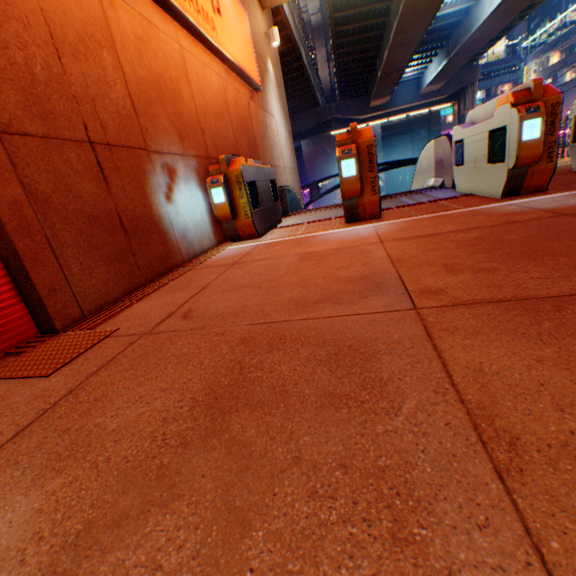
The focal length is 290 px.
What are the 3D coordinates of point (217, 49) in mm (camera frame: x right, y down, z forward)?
(-1212, -4084, 4941)

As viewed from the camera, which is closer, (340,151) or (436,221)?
(436,221)

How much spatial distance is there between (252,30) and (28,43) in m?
8.07

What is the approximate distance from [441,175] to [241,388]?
6.75 metres

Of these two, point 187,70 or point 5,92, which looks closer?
point 5,92

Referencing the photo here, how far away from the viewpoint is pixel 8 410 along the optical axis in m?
1.23

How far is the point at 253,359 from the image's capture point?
1.23 m

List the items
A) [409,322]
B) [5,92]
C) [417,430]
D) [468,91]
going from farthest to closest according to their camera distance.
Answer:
[468,91] → [5,92] → [409,322] → [417,430]

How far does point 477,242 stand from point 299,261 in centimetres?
142

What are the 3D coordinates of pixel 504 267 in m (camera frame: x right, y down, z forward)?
(1.23, -0.11, 1.63)

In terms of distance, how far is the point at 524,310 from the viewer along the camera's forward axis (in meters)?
1.19

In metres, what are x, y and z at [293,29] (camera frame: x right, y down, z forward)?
(0.36, -15.98, 17.78)

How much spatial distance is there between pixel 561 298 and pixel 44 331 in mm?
3017

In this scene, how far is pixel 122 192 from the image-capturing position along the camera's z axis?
8.95 ft

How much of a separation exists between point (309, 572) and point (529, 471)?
0.50m

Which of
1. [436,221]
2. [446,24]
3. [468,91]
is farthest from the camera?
[468,91]

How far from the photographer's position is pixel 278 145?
31.2 ft

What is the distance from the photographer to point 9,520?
74 centimetres

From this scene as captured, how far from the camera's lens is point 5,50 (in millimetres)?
1889

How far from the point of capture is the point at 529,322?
43.4 inches

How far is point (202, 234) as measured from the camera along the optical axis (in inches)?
160

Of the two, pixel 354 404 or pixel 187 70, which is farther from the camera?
pixel 187 70

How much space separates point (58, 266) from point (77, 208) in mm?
512
